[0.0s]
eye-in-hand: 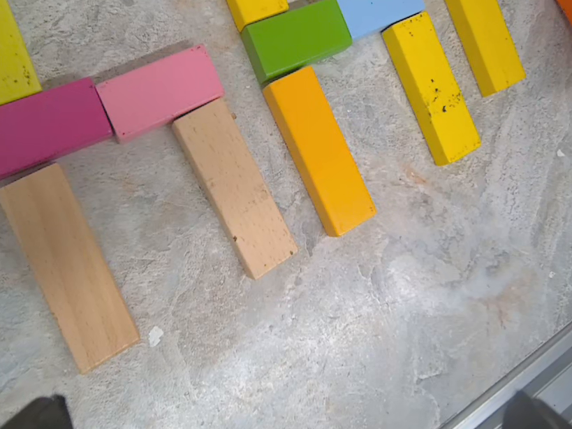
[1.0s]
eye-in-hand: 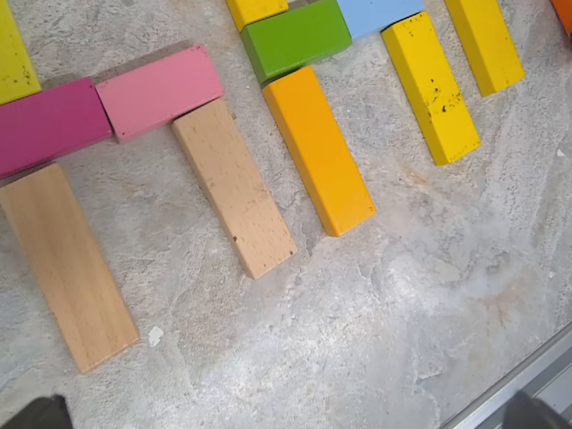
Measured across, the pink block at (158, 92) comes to 3.0 cm.
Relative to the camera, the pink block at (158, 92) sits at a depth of 24.7 cm.
